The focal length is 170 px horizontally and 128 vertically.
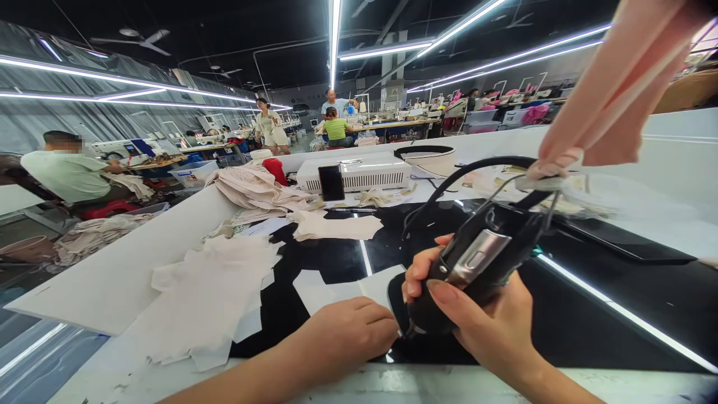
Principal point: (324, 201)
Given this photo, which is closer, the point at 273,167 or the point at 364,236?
the point at 364,236

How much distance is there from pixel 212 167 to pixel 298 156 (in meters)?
1.845

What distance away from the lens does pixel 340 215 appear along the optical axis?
1.639ft

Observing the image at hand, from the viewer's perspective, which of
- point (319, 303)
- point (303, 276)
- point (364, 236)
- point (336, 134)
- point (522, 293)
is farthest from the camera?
point (336, 134)

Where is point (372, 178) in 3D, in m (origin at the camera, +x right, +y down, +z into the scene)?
(0.168, -0.107, 0.611)

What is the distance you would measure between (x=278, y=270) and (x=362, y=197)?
372 mm

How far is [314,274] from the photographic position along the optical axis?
1.061 ft

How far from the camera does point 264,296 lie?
29.6 centimetres

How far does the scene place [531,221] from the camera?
95mm

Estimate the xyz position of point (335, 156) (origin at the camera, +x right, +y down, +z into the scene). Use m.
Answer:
(0.046, -0.256, 0.746)

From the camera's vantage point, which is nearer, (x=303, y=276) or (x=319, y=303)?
(x=319, y=303)

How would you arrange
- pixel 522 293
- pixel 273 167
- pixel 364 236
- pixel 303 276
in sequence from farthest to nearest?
pixel 273 167 > pixel 364 236 > pixel 303 276 > pixel 522 293

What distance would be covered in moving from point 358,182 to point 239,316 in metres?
0.544

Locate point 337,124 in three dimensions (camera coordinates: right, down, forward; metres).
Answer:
(0.197, -1.559, 2.624)

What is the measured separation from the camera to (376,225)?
42.9 centimetres

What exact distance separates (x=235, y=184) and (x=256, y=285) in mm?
379

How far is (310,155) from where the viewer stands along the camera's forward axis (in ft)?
2.609

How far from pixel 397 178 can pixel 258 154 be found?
577 millimetres

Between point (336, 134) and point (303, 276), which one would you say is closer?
point (303, 276)

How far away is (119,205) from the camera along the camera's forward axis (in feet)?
5.906

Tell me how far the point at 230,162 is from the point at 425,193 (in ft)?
12.804

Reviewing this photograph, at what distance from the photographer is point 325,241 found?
419mm

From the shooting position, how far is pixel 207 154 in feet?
11.291
